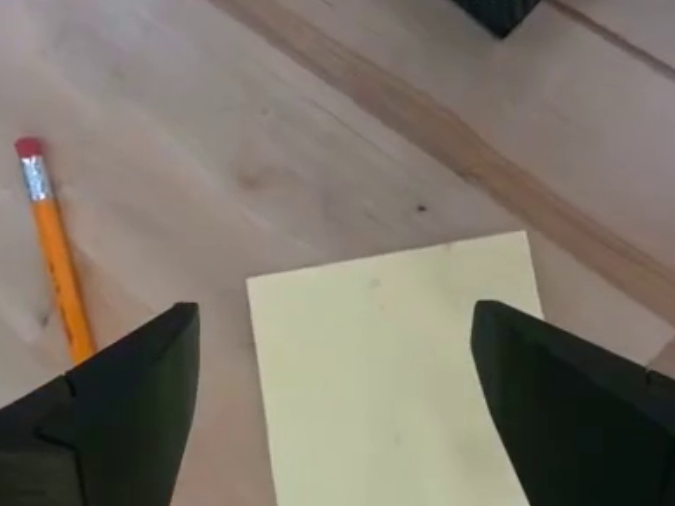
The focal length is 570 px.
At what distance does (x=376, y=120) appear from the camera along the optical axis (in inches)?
5.80

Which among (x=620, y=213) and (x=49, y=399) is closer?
(x=49, y=399)

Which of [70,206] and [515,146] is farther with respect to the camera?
[70,206]

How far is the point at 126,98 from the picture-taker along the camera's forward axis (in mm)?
165

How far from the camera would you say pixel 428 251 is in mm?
149

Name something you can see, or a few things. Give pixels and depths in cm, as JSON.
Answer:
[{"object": "pink eraser", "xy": [30, 148], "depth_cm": 17.3}]

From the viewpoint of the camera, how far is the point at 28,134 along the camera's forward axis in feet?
0.576

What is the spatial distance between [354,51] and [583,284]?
3.20 inches

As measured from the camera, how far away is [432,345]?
153 millimetres

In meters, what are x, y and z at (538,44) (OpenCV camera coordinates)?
(0.047, -0.049, 0.135)

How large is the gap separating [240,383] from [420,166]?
8.2 centimetres

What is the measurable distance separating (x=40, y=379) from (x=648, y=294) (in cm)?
18.6

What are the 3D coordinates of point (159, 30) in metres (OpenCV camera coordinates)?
(-0.052, -0.065, 0.159)

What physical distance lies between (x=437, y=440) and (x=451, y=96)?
91 mm

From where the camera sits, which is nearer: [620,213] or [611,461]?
[611,461]

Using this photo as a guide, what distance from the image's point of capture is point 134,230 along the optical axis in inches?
6.70

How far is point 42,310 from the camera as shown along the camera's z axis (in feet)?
0.605

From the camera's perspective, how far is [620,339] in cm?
14.1
